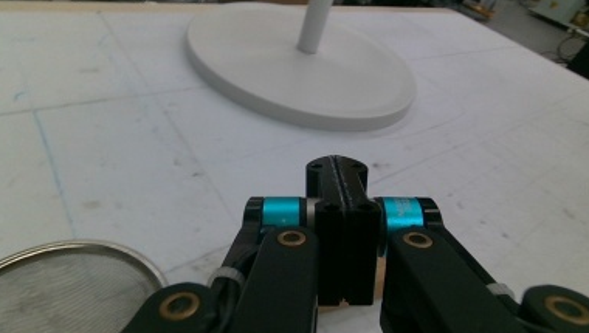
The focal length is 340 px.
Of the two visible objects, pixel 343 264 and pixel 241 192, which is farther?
pixel 241 192

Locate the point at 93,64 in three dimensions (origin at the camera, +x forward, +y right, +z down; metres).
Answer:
(0.233, -0.138, -0.070)

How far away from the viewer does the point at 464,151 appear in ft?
0.87

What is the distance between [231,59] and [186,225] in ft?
0.50

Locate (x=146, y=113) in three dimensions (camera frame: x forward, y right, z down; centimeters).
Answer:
(20.9, -9.1, -3.2)

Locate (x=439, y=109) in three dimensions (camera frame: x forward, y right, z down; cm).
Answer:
(30.9, 13.4, -5.3)

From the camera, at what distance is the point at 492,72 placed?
0.42 metres

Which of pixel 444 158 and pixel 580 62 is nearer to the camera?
pixel 444 158

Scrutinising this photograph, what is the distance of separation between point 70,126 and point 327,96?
0.17 metres

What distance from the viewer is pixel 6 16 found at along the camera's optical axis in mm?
251

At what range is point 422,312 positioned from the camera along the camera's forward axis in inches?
2.13

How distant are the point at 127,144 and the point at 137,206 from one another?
0.146ft

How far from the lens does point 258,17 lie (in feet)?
1.10

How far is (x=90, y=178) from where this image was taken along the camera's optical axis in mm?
165

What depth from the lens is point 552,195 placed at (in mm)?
249

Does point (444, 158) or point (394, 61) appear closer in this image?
point (444, 158)

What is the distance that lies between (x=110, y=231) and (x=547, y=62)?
0.64 metres

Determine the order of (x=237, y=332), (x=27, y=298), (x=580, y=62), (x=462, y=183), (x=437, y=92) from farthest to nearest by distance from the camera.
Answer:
(x=580, y=62), (x=437, y=92), (x=462, y=183), (x=27, y=298), (x=237, y=332)

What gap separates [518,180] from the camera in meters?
0.25

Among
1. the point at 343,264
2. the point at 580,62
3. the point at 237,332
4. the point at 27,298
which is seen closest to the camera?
the point at 237,332

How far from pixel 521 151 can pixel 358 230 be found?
0.935 feet

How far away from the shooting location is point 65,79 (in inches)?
8.44

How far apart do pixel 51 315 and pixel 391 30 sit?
1.485 feet
